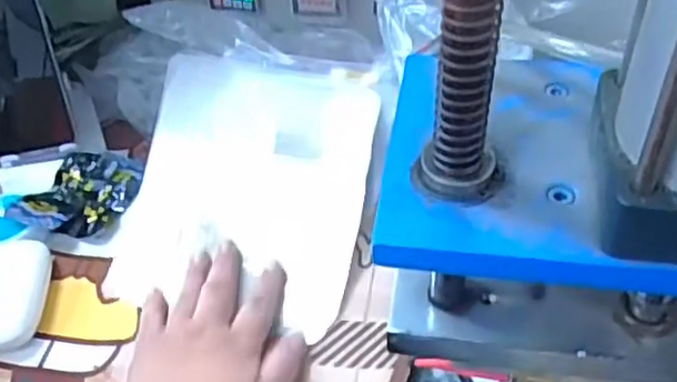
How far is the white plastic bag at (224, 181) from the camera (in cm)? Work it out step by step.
Edges: (229, 59), (173, 305)
True size: about 20.4 cm
Size in pixels = sqrt((229 - 173)^2 + (305 - 59)^2) = 252 px
Focal length: about 710 px
Depth = focal length * true size / size in pixels = 710 * 20.4 / 252 = 57.5 cm
